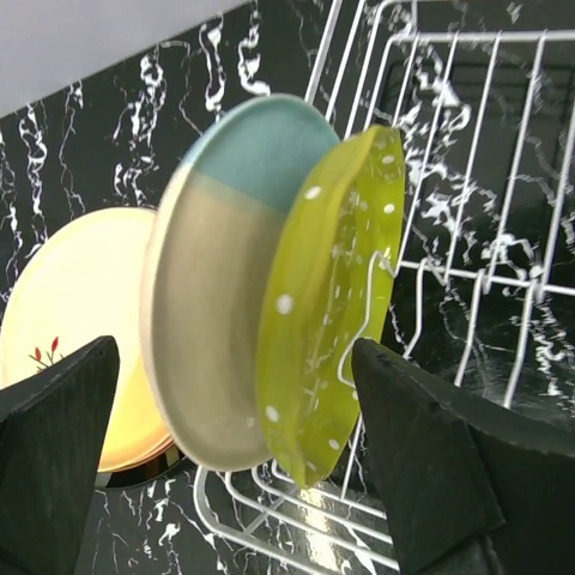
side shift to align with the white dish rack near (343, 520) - Right: 2.8 inches.
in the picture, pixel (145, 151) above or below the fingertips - Above.
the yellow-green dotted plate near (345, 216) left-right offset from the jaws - Right: 1.7 inches.
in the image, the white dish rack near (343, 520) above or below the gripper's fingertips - Below.
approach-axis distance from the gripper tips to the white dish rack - 0.3 inches.
